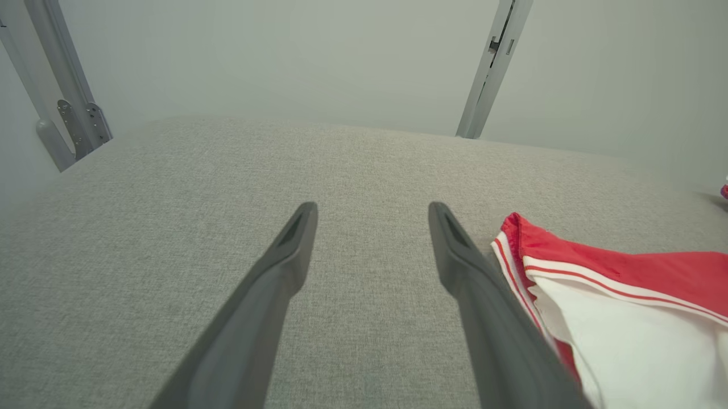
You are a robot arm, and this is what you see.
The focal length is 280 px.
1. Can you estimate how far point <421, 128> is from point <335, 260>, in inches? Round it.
About 25 inches.
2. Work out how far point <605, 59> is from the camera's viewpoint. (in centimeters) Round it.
About 68 centimeters.
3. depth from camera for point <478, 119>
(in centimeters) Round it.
About 77 centimeters.
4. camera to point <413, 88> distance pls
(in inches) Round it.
About 28 inches.
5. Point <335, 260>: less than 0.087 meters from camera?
No.
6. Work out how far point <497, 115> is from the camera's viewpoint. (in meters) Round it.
About 0.77 meters.
